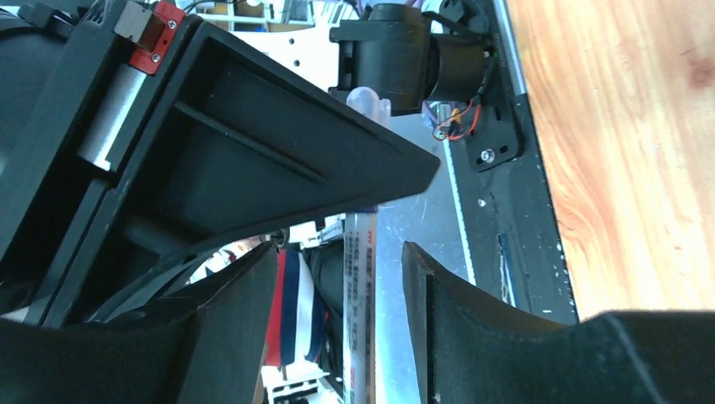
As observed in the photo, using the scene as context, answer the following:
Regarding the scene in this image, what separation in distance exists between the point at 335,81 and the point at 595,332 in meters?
0.291

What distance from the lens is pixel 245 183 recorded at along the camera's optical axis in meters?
0.111

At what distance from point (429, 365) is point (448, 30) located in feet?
1.143

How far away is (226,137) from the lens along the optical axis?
0.356 feet

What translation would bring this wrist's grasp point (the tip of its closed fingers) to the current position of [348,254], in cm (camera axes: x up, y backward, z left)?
(0.1, 2.4, -0.4)

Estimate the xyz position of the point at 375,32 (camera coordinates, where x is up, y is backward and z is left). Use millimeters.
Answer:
(131, -282, -17)

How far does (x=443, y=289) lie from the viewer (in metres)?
0.090

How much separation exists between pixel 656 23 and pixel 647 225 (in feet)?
0.409

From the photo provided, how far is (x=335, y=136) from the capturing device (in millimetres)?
113

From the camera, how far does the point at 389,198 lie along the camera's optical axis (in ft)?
0.379

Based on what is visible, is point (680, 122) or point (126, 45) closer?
point (126, 45)

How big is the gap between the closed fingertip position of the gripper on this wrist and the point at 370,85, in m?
0.185

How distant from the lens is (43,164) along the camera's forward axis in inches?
3.56

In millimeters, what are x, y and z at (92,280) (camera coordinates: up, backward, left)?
(-22, -99, 72)

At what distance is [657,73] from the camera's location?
219 millimetres

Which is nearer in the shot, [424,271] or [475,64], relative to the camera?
[424,271]

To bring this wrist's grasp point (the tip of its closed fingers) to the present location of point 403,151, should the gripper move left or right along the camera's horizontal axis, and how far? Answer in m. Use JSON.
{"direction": "right", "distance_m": 0.021}

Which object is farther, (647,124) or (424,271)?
(647,124)

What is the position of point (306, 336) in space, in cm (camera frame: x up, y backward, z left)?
(-39.5, -104.6, 13.8)

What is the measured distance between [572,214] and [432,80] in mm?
162

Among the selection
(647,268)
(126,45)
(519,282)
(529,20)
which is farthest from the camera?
(519,282)

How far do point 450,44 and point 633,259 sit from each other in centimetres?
22.1

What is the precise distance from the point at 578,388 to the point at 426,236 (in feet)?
1.504

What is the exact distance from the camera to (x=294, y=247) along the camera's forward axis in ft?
3.700

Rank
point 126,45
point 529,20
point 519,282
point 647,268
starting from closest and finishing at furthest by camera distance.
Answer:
point 126,45 → point 647,268 → point 529,20 → point 519,282

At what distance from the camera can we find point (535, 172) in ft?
1.021

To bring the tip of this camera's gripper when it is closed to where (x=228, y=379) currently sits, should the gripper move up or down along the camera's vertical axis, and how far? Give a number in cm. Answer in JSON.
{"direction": "down", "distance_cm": 2.5}
